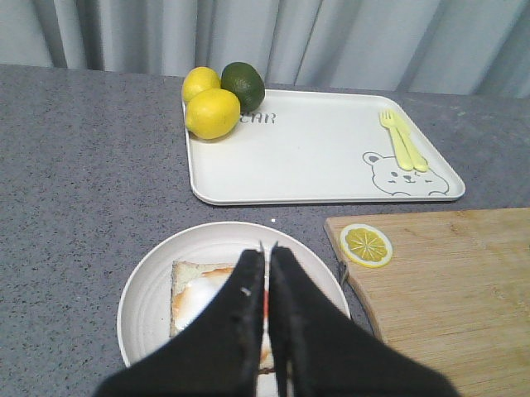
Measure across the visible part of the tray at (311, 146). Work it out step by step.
Real size ≈ 37.4 cm
Edge pixels: (187, 148), (430, 143)
Size in pixels = √((430 - 187)² + (148 - 143)²) = 243 px
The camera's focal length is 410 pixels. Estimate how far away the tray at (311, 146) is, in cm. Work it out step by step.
Depth = focal length × real size / size in pixels = 410 × 37.4 / 243 = 63.1 cm
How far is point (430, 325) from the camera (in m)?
0.380
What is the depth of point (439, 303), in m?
0.400
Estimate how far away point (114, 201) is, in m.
0.452
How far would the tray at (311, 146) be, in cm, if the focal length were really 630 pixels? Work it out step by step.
Depth = focal length × real size / size in pixels = 630 × 37.4 / 243 = 97.0 cm
